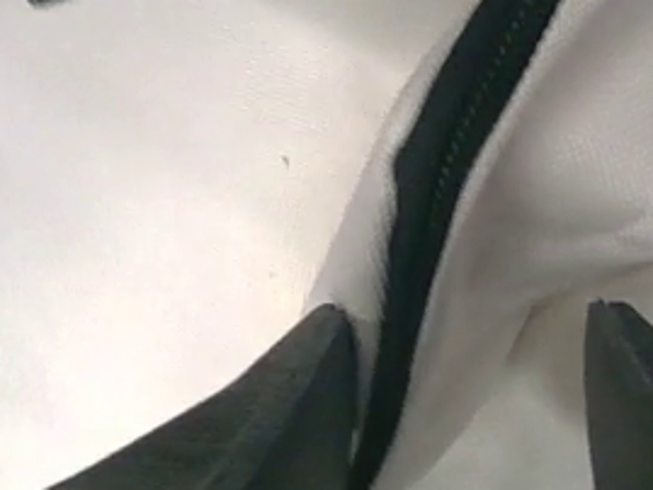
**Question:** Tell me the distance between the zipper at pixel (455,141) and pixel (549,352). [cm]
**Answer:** 7.7

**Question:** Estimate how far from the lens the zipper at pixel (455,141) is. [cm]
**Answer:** 13.2

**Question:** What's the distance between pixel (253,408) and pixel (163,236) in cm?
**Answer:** 13.0

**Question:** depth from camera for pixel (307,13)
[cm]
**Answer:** 19.9

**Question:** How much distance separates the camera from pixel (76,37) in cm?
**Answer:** 23.0

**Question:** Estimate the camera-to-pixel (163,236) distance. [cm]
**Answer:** 23.1

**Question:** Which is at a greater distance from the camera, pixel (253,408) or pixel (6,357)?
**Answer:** pixel (6,357)

